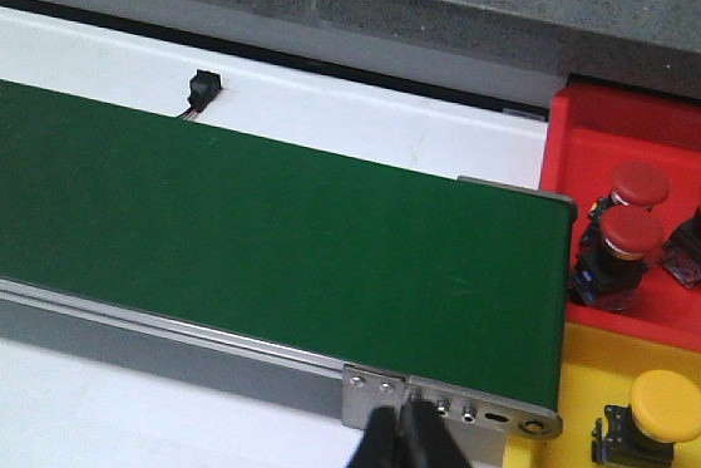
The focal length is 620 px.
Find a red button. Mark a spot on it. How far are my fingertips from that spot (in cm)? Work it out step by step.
Where the fingertips would meet: at (413, 453), depth ~ 11.7 cm
Red button: at (640, 182), depth ~ 39.8 cm
Forward = object depth - fingertip depth = 39.8 - 11.7 = 28.1 cm
Right of the fingertips ~ 15.3 cm
Down from the fingertips ~ -9.7 cm
Straight-line distance = sqrt(forward**2 + right**2 + down**2) = sqrt(28.1**2 + 15.3**2 + (-9.7)**2) = 33.4 cm
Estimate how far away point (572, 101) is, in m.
0.530
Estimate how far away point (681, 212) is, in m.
0.493
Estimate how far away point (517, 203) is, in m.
0.389
